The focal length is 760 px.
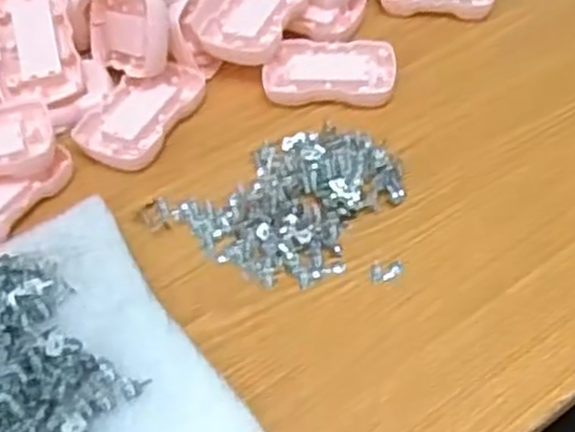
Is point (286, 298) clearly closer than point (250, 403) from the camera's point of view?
No

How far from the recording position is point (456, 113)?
19.72 inches

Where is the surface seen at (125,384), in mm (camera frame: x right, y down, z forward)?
(-78, 82, 388)

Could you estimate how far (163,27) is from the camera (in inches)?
19.98

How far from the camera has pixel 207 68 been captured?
544mm

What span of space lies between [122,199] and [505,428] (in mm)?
259

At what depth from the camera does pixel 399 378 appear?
1.266ft

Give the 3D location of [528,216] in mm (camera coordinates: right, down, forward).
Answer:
(143, 0, 439)

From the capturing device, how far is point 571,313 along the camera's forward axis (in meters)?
0.396

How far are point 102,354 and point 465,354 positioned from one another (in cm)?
18.4

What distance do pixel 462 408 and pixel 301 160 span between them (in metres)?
0.183

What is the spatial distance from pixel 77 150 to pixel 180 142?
2.51 inches

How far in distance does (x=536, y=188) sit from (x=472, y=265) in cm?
7.3

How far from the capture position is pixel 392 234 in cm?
44.0

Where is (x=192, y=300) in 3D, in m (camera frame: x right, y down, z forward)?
(-0.051, 0.046, 0.424)

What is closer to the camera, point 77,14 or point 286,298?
point 286,298

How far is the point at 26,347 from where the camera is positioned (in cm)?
39.5

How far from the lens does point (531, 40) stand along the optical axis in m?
0.544

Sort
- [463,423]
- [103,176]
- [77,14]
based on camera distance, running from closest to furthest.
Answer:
[463,423], [103,176], [77,14]

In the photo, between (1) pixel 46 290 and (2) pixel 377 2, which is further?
(2) pixel 377 2

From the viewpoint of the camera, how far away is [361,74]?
0.517 meters

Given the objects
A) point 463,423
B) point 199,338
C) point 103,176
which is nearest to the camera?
point 463,423

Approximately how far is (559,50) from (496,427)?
0.964 ft
